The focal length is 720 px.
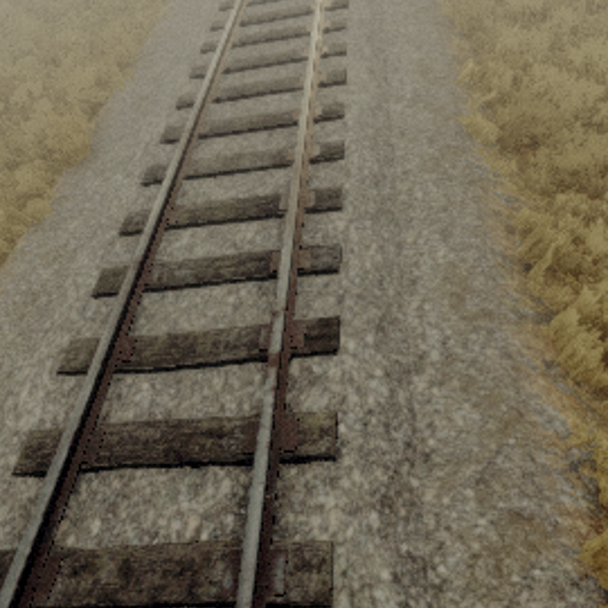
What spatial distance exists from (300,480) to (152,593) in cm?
122

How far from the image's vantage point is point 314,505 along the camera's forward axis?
4868 mm

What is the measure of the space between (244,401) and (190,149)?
178 inches

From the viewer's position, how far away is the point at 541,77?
9788 millimetres

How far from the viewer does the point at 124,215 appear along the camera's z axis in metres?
8.31

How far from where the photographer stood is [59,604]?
4530 mm

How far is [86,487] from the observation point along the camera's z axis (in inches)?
209

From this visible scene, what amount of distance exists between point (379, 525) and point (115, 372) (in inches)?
107

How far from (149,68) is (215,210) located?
18.8ft

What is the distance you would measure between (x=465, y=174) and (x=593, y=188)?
4.77ft

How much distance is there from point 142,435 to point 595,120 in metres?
6.73

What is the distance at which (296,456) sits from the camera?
514 centimetres

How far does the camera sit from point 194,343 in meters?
6.26

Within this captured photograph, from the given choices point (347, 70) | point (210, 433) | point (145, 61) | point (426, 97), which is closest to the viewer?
point (210, 433)

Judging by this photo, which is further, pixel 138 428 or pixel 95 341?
pixel 95 341

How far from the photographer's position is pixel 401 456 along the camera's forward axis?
17.0ft

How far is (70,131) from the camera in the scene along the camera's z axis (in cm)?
986

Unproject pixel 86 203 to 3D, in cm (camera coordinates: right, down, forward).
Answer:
(-278, -128, 901)

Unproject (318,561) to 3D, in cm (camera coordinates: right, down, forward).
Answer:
(8, 159, 449)

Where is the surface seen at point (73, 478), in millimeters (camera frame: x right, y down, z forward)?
(-1724, 1292, 5282)

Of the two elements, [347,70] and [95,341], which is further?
[347,70]

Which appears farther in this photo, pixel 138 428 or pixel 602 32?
pixel 602 32

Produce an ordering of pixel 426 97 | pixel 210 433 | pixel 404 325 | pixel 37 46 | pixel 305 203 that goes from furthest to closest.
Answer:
pixel 37 46
pixel 426 97
pixel 305 203
pixel 404 325
pixel 210 433
